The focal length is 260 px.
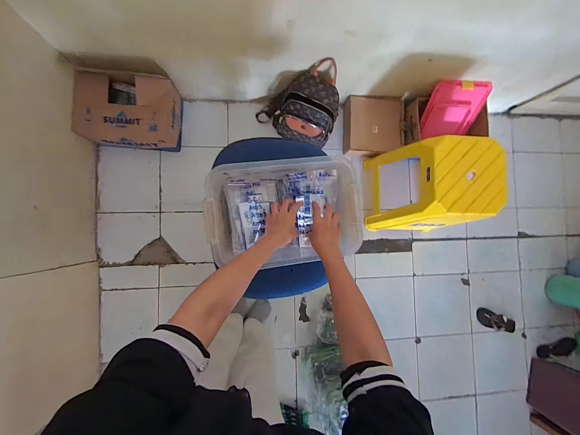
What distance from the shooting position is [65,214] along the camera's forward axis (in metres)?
0.916

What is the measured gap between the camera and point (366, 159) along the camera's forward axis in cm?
122.3

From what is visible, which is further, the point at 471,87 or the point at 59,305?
the point at 471,87

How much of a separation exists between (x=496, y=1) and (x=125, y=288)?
5.169 feet

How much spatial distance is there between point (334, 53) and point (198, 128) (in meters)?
0.665

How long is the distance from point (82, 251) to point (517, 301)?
201.3cm

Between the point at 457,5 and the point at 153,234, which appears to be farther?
the point at 153,234

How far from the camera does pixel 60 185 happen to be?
917 mm

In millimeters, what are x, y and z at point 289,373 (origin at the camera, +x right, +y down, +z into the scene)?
(-1, 691, 1152)

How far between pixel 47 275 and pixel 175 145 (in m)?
0.617

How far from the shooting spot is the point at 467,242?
1322 millimetres

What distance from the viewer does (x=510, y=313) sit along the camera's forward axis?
1344 millimetres

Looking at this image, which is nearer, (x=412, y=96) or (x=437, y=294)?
(x=412, y=96)

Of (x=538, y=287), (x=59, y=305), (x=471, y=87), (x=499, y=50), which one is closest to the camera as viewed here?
(x=59, y=305)

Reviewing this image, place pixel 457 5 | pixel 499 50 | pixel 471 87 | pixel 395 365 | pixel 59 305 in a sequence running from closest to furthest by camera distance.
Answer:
pixel 457 5, pixel 59 305, pixel 499 50, pixel 471 87, pixel 395 365

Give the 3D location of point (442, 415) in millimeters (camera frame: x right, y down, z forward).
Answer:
(822, 1066, 1399)

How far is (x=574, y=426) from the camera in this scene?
1188 mm

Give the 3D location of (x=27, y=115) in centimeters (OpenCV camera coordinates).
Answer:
(-78.4, -30.5, 77.7)

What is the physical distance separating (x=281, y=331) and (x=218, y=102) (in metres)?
1.082

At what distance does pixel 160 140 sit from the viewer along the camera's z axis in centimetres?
103.0

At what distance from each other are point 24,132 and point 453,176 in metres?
1.326

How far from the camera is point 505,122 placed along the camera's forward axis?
1.380m

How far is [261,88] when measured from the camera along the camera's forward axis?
3.639 ft
